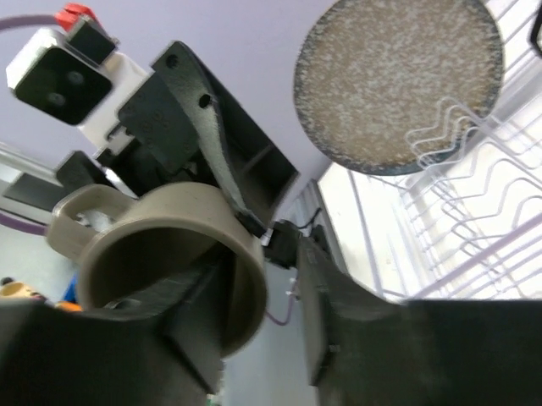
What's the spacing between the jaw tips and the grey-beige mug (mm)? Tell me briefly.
Measured from the fingertips, the grey-beige mug is 49 millimetres away.

